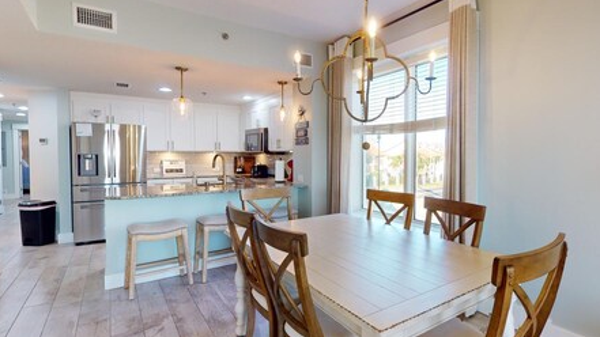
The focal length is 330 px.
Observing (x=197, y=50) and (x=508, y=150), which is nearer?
(x=508, y=150)

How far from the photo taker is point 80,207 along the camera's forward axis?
17.1 feet

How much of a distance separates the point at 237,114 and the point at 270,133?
1.48 m

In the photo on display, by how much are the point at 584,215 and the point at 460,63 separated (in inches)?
54.1

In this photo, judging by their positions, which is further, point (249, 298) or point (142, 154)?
point (142, 154)

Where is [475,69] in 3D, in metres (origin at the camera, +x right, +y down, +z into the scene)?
(1.39, -0.78, 2.37)

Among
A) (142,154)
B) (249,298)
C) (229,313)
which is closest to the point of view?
(249,298)

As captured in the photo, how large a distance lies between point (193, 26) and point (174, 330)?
269cm

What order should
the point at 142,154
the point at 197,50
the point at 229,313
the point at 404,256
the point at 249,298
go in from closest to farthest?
the point at 404,256
the point at 249,298
the point at 229,313
the point at 197,50
the point at 142,154

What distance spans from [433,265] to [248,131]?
16.6ft

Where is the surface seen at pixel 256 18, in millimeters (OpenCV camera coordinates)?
(-409, -1534, 3400)

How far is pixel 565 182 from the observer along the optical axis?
6.40 feet

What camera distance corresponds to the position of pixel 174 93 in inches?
212

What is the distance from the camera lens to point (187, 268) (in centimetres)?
342

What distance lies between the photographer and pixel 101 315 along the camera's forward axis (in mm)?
2852

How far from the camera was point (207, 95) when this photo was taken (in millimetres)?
5624

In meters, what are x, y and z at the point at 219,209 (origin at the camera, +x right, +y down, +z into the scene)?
(-0.89, 0.48, 4.00)

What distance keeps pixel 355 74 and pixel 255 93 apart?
2.01m

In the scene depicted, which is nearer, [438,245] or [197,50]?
[438,245]

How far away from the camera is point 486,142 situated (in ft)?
7.90

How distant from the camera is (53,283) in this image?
3.63 meters

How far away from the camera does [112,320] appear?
2775 mm

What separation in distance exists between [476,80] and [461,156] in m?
0.61
